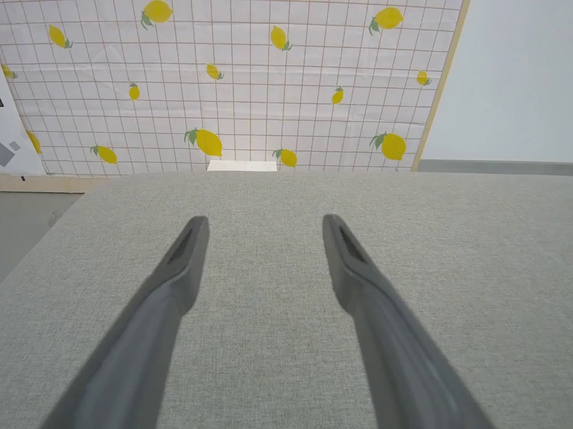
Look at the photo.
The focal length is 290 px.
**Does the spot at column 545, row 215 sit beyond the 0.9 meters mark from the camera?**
nope

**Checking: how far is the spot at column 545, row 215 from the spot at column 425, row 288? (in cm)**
22.7

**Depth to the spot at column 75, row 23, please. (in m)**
0.636

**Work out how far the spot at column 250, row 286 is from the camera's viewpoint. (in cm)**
24.0

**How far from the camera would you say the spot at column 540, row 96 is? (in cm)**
103.5

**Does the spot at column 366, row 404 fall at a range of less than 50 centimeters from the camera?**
yep

